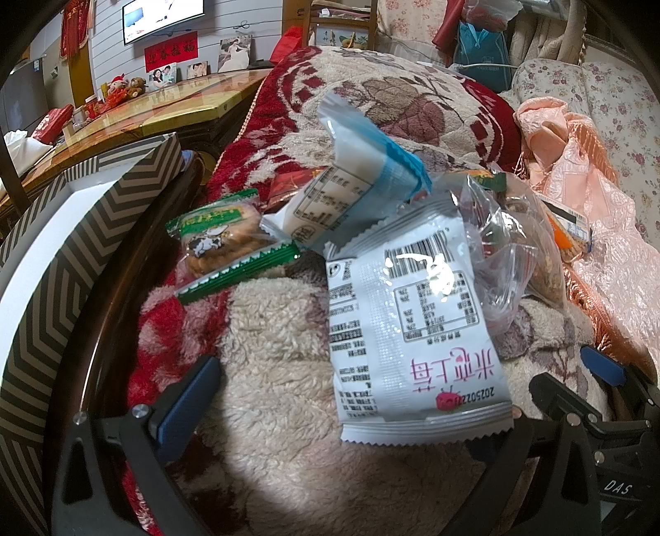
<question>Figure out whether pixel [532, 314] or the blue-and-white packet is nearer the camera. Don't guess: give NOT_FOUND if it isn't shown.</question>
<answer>the blue-and-white packet</answer>
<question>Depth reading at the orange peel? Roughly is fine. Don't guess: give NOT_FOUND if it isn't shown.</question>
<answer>NOT_FOUND</answer>
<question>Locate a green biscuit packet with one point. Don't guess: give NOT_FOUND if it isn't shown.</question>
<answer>[223, 235]</answer>
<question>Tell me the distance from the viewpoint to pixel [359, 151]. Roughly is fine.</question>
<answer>approx. 0.07 meters</answer>
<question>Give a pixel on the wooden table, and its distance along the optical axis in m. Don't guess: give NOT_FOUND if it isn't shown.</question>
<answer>[144, 111], 0.39 meters</answer>
